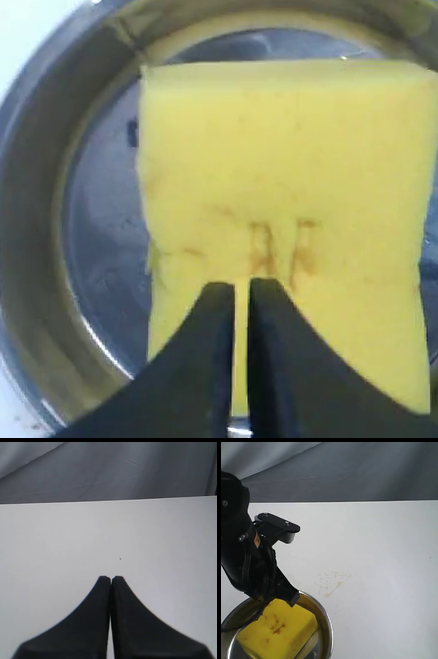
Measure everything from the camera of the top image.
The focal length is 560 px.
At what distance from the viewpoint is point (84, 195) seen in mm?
241

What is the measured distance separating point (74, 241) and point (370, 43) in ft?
0.49

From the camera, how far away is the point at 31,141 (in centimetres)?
21.4

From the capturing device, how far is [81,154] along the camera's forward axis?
0.23 meters

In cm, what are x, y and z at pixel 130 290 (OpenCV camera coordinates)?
(-3.9, 3.2, 25.4)

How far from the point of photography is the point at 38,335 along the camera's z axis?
9.32 inches

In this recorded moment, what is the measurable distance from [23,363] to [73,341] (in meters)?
0.03

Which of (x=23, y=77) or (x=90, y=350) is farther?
(x=90, y=350)

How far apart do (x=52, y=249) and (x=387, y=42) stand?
162mm

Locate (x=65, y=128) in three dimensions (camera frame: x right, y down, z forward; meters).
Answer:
(-0.061, -0.036, 0.226)

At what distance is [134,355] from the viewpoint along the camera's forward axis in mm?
264

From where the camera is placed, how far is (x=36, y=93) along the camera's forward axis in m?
0.20

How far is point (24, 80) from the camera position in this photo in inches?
8.02

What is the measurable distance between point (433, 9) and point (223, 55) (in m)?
0.08

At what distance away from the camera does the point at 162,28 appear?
21.3 centimetres

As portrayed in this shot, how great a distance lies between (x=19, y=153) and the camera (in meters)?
0.21

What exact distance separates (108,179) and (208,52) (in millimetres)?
67

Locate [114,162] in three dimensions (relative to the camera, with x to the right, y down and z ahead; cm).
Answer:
(-4.4, -2.4, 23.6)

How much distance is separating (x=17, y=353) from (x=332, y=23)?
0.584ft
